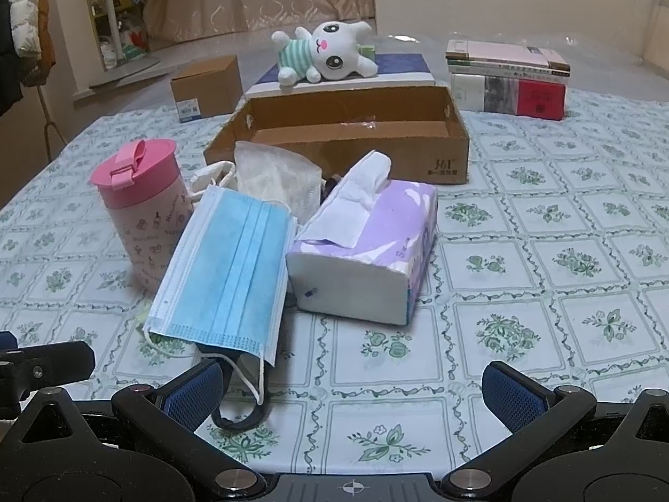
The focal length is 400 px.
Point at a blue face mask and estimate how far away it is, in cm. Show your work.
Position in the image: (230, 273)
Endpoints: (172, 256), (286, 288)
Size in the image = √((286 - 172)² + (288 - 256)²) = 118 px
Actual size ≈ 9.2 cm
Distance from the camera = focal length · actual size / size in the image = 400 · 9.2 / 118 = 31.2 cm
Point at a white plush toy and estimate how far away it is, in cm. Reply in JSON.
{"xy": [324, 51], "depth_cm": 64.8}
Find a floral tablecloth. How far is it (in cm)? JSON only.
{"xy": [593, 273], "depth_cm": 34.9}
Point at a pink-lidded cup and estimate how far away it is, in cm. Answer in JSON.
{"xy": [148, 209], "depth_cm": 32.7}
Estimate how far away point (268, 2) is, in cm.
186.9
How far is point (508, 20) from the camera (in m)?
1.278
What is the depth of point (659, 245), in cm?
36.9
